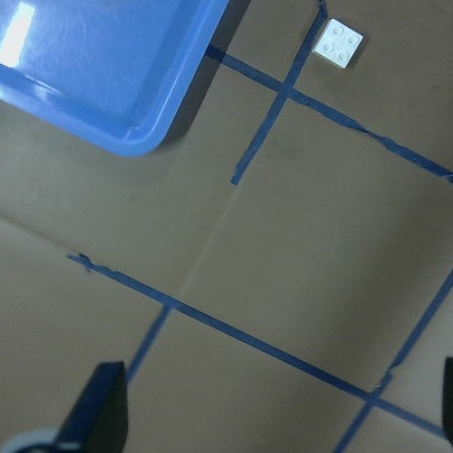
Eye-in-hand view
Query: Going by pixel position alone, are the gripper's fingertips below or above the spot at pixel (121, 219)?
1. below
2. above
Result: 1
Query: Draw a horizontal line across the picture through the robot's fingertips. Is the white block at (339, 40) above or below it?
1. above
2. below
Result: 1
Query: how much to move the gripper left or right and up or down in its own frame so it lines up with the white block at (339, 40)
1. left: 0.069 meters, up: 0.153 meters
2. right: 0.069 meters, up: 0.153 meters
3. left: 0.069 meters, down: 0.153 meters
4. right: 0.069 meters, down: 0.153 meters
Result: 2
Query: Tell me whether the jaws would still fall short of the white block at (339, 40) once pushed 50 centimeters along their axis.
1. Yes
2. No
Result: 2
